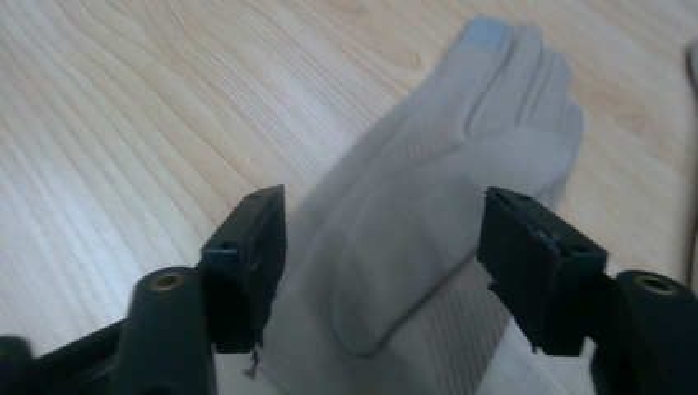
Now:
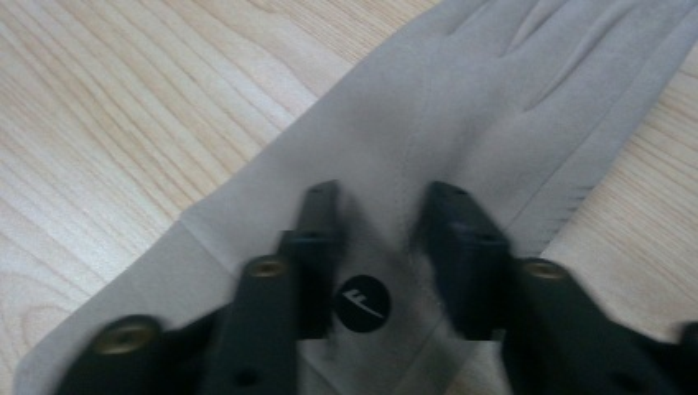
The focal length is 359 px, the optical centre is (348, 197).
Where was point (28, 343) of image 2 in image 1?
out of view
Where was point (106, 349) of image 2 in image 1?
on the gripper
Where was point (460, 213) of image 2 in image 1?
on the gripper
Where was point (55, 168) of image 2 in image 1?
out of view
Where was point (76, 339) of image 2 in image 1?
out of view
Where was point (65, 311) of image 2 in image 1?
out of view
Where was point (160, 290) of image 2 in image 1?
out of view
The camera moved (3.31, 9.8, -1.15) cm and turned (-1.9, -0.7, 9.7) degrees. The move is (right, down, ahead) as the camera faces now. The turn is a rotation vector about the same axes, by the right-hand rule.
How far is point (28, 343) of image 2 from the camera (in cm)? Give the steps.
In image 1: out of view, so can't triangulate
Estimated depth ≈ 10.2 cm
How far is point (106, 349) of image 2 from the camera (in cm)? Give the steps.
In image 1: it moves with the camera, so can't triangulate
Estimated depth ≈ 5.3 cm
